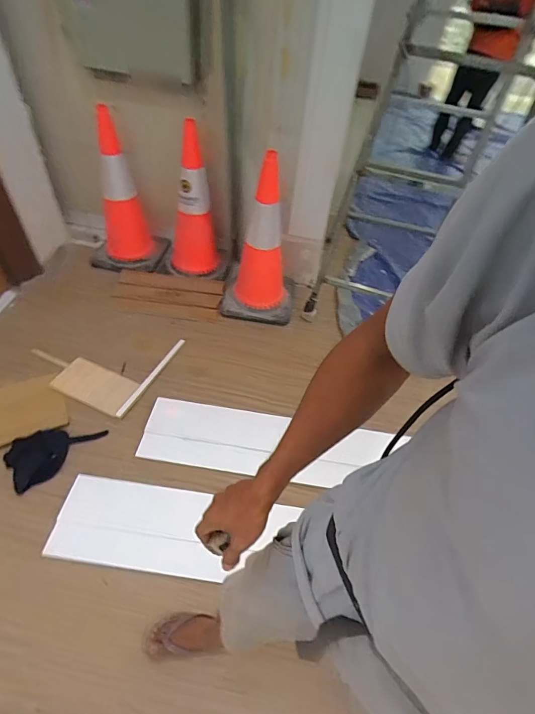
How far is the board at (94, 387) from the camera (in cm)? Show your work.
Edges: (62, 371), (126, 401)
Physical size ≈ 29.1 cm
Size in pixels = √((126 - 62)² + (401 - 371)²) = 71 px
Focal length ≈ 390 px
Depth = focal length · physical size / size in pixels = 390 · 29.1 / 71 = 159.8 cm
